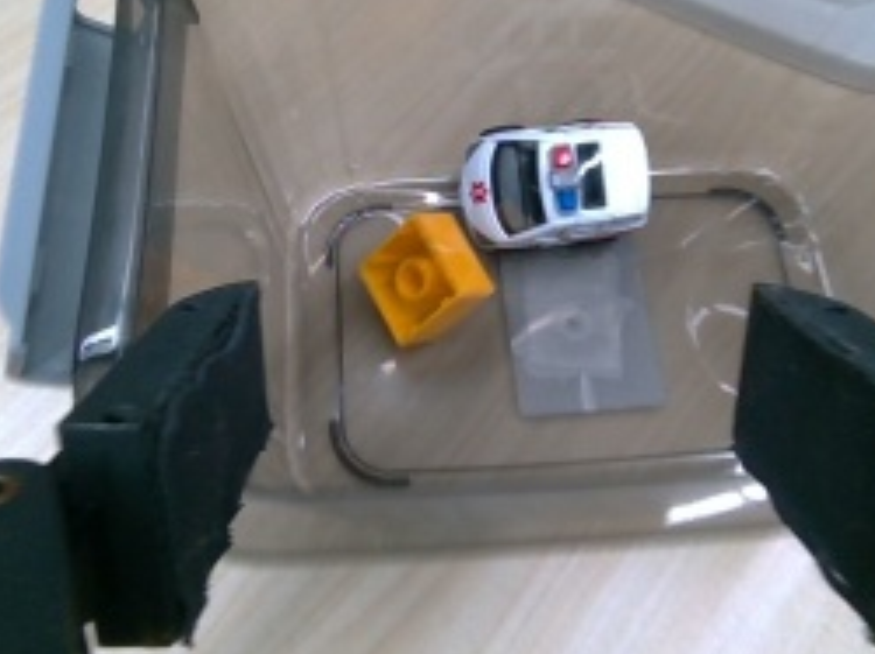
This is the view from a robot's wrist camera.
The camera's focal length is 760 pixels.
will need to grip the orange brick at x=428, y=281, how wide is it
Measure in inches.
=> About 1.5 in
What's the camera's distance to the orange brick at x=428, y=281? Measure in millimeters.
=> About 252 mm
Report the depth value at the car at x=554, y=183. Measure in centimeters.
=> About 24.6 cm
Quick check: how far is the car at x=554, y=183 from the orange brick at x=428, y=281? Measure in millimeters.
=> About 52 mm
